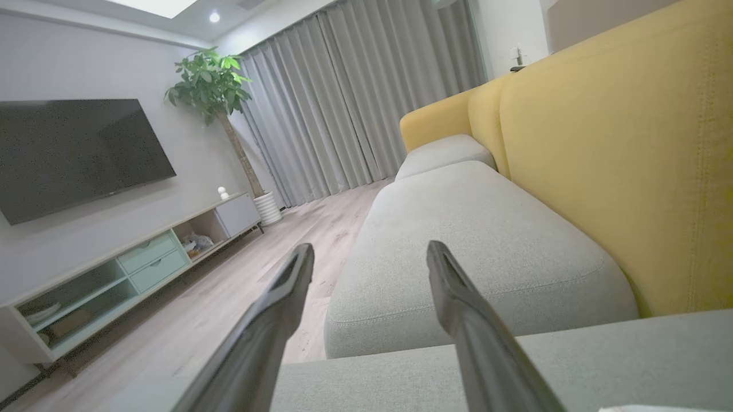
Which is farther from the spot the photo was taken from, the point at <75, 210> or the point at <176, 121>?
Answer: The point at <176, 121>.
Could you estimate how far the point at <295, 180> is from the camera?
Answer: About 3.98 metres.
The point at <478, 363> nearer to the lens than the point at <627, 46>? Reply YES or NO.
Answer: YES.
